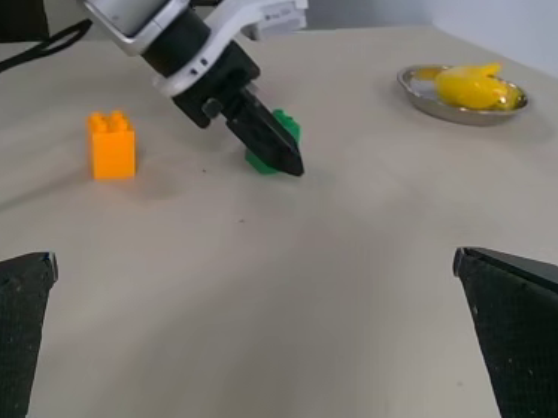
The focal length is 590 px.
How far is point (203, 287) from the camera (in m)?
0.336
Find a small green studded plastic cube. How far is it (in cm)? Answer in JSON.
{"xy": [288, 123], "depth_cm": 45.1}
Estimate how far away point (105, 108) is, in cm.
53.0
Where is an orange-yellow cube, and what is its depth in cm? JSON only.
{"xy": [109, 133], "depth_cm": 41.7}
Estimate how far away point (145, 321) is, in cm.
30.9
